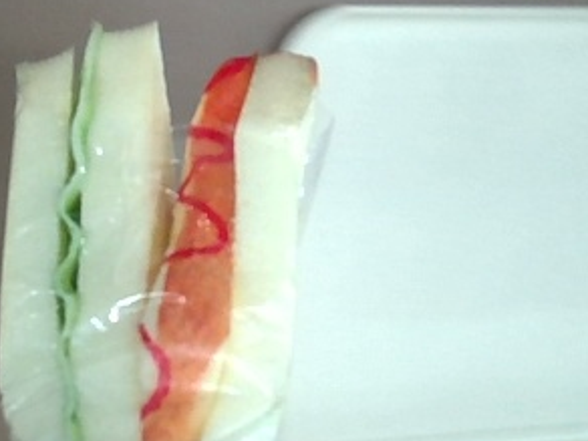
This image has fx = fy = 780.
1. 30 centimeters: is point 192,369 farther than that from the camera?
No
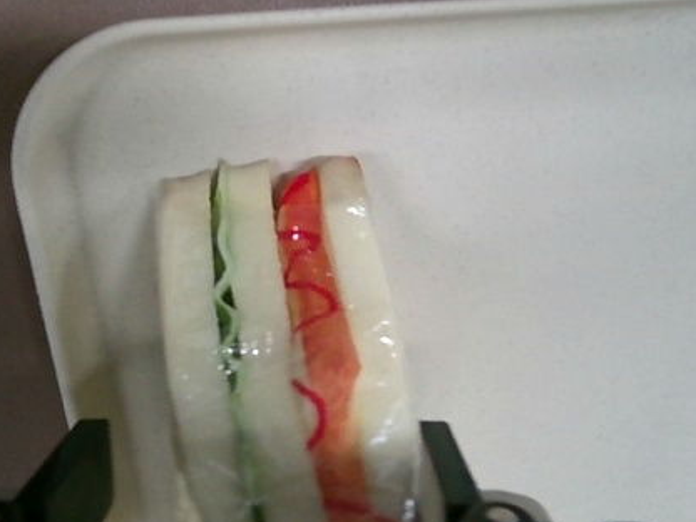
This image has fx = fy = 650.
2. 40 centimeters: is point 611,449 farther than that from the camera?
No
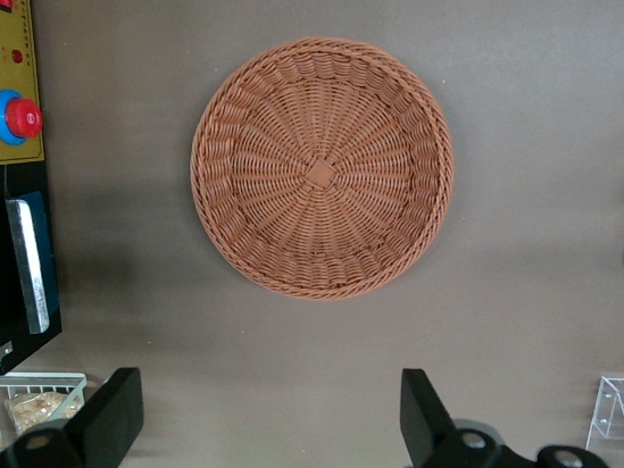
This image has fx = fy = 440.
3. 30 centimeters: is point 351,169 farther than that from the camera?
Yes
